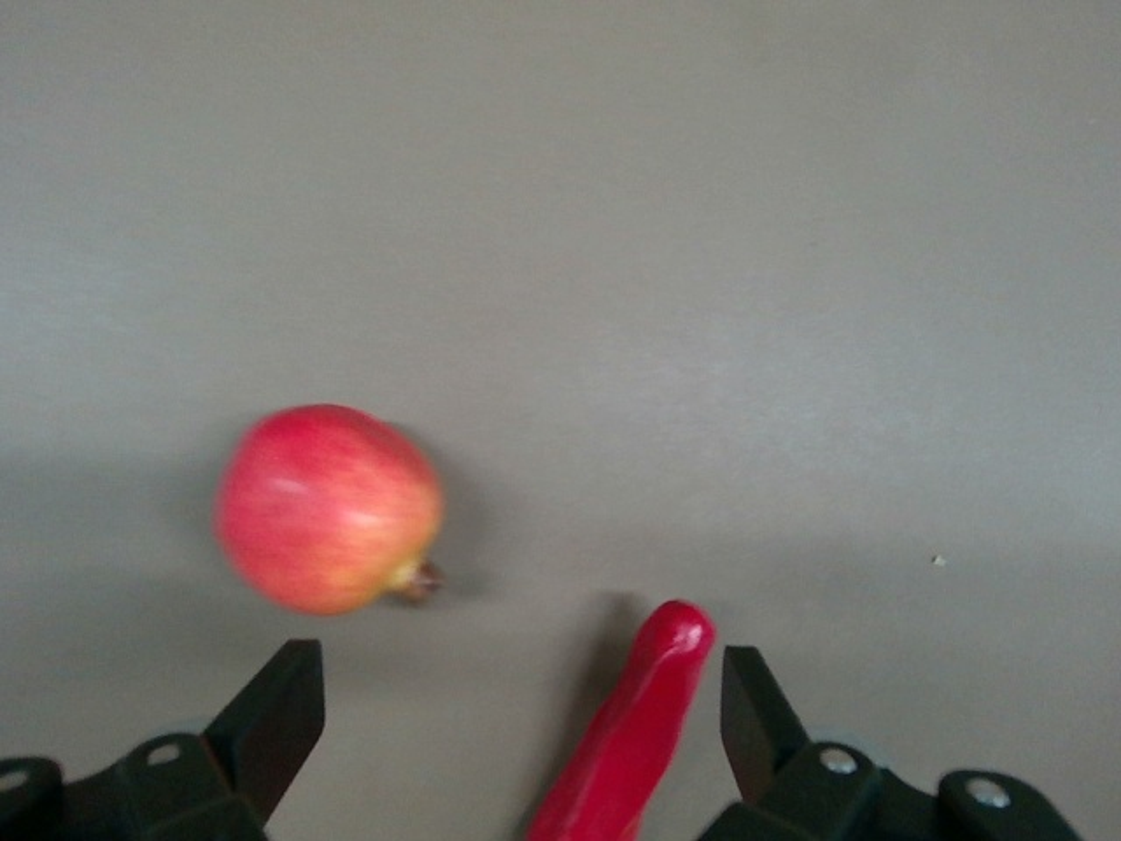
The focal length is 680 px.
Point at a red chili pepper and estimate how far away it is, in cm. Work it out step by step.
Location: (598, 798)
Endpoints: (596, 714), (672, 757)
Size in the image = √((672 - 596)² + (757 - 714)²) = 87 px
Actual size ≈ 3.4 cm
Depth = focal length · actual size / size in the image = 680 · 3.4 / 87 = 26.6 cm
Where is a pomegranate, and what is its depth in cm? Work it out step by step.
Location: (328, 512)
Endpoints: (216, 509), (442, 509)
Size in the image = 442 - 216 = 226 px
Actual size ≈ 7.7 cm
Depth = focal length · actual size / size in the image = 680 · 7.7 / 226 = 23.2 cm
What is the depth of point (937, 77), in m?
0.34
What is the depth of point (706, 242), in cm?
32.0
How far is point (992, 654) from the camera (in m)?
0.34
